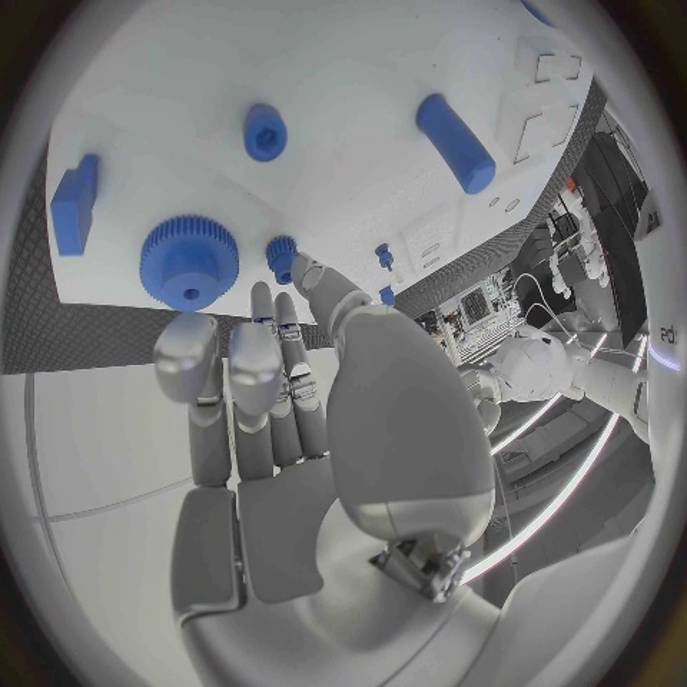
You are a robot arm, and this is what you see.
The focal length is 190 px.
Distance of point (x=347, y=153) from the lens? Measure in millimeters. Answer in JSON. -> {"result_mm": 82}
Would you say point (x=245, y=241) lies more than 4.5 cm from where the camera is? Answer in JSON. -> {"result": true}
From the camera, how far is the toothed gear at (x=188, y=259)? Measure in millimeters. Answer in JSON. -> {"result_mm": 78}
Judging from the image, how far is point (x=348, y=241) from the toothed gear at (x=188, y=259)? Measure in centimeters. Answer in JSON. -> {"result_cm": 12.0}
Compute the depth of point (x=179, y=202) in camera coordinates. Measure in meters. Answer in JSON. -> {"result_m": 0.063}
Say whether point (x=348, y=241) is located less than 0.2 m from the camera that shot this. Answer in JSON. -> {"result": true}
